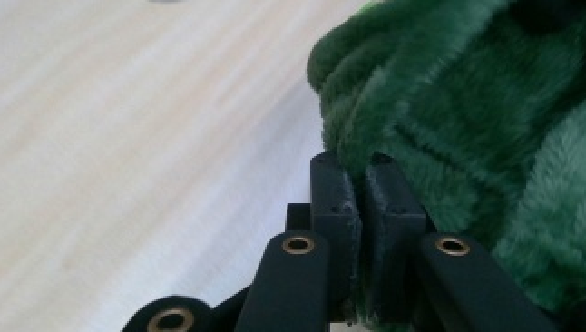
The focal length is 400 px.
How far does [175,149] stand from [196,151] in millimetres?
11

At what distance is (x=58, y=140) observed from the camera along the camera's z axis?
0.662 ft

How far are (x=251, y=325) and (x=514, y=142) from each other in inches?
3.95

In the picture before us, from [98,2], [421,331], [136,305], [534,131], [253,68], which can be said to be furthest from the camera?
[98,2]

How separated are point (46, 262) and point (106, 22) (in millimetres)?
142

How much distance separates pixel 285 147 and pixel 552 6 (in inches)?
4.70

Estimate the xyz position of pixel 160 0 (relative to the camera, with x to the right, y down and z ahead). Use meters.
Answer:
(-0.081, -0.101, 0.244)

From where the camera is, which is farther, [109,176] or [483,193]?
[109,176]

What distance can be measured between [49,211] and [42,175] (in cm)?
2.1

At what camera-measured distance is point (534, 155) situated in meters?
0.112

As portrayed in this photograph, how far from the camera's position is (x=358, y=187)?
0.095 meters

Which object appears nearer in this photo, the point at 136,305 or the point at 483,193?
the point at 483,193

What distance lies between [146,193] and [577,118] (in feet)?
0.559

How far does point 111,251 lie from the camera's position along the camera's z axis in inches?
6.85

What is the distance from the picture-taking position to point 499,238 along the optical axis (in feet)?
0.331

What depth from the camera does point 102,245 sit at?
0.575 feet

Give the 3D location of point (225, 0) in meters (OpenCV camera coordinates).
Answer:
(-0.040, -0.101, 0.240)

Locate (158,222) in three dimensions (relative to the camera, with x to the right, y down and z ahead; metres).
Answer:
(-0.059, 0.025, 0.178)

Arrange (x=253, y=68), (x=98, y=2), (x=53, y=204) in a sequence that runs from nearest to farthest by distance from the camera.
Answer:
(x=53, y=204) → (x=253, y=68) → (x=98, y=2)

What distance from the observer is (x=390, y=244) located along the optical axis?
77mm

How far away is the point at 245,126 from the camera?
0.198 m

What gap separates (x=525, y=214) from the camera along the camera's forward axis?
10.0cm
